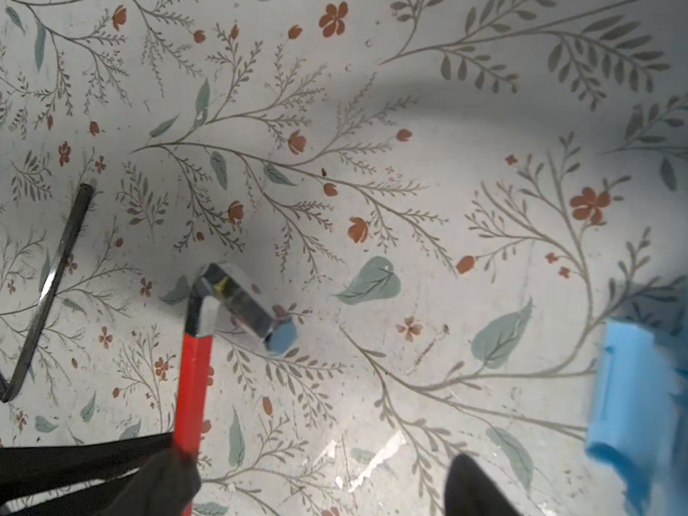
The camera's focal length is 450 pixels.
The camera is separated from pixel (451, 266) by 20.0 cm.
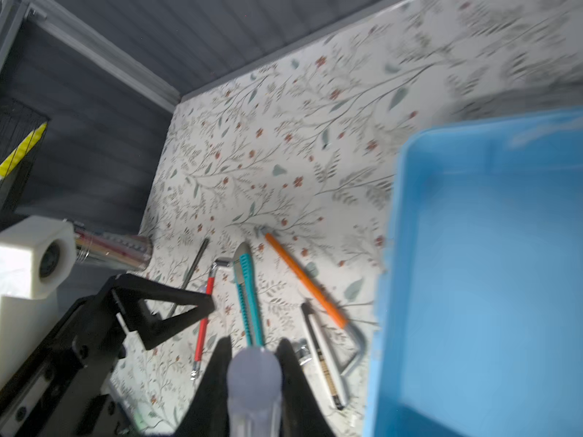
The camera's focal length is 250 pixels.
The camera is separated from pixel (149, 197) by 65.1 cm.
